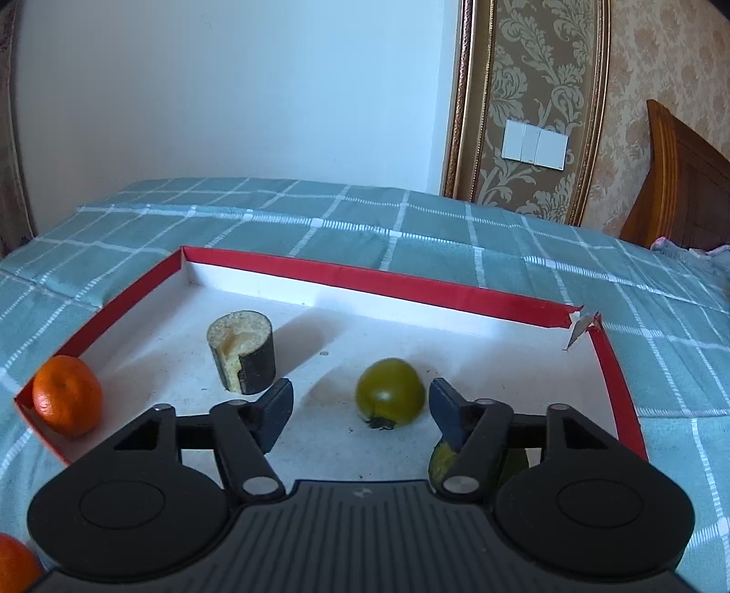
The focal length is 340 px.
What's the camera's distance to pixel (517, 140) in centimeters? Digits only.
=> 62.4
From this vantage point, how far off is pixel (235, 410) in centimeters? Digits only.
=> 8.6
How far from the camera would you say pixel (429, 89) is in centimeters? Digits only.
=> 63.7
From where this photo was taken, how far away is pixel (175, 294) in centimeters? Digits only.
=> 24.1
From where the camera sits, does pixel (438, 325) lie nearer than pixel (367, 437)? Reply YES or NO.
=> NO
I need to know if pixel (585, 81) is closer than 100 cm to the camera. Reply YES or NO.
=> YES
